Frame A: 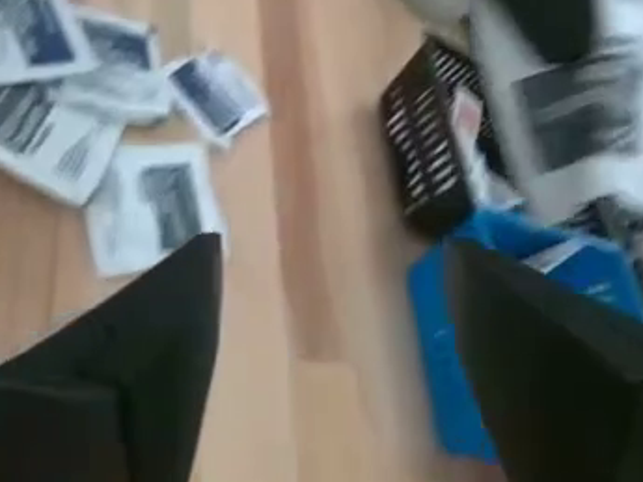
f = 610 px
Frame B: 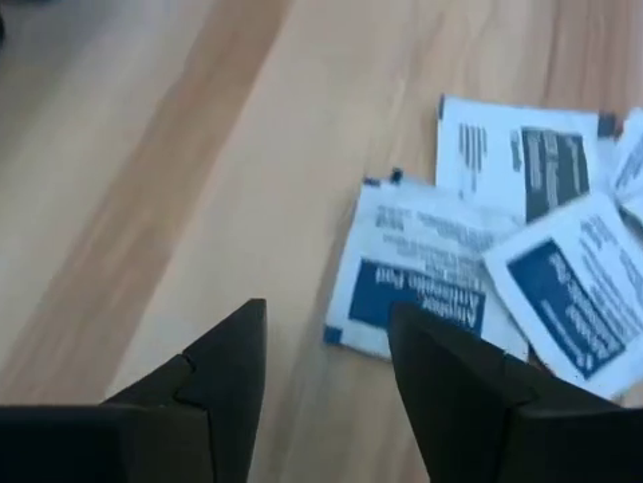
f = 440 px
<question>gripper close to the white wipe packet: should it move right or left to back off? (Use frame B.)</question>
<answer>left</answer>
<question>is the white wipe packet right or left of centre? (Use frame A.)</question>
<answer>left</answer>
